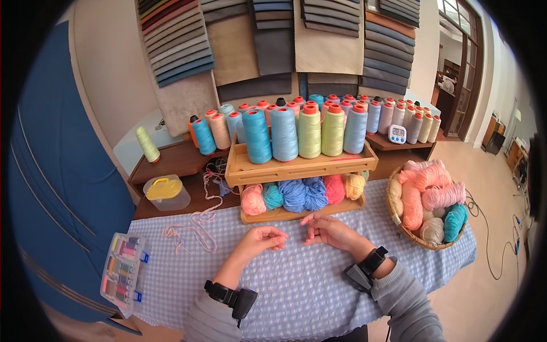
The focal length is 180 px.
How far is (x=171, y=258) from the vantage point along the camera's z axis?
37.1 centimetres

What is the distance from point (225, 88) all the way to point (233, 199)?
34.7cm

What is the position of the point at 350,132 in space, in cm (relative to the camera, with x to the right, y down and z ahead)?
(16.3, -9.5, 34.2)

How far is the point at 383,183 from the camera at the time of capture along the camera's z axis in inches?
18.57

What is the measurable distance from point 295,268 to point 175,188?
38.3 cm

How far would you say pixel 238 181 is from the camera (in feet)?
1.12

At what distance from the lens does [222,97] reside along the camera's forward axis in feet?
1.70

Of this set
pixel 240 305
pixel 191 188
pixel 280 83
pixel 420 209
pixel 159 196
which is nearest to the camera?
pixel 240 305

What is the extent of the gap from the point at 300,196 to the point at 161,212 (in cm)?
43.9

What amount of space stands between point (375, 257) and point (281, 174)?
10.13 inches

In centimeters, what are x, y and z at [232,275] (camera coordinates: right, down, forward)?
(-8.2, 19.4, 29.8)

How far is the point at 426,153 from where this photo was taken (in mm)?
505

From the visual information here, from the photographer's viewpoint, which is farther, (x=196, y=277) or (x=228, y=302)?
(x=196, y=277)

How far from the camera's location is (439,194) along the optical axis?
0.29 m

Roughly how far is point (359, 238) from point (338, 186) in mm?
136

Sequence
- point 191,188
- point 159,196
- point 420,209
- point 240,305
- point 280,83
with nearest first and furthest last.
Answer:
point 240,305, point 420,209, point 159,196, point 280,83, point 191,188

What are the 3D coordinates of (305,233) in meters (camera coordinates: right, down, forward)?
(0.074, 0.135, 0.404)

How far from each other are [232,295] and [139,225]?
41.4cm

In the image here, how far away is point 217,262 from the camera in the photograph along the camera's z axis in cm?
36.8

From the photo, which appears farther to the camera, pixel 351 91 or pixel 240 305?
pixel 351 91

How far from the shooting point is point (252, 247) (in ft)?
1.09

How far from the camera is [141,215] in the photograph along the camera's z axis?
47.3 cm

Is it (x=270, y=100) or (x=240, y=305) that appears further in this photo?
(x=270, y=100)
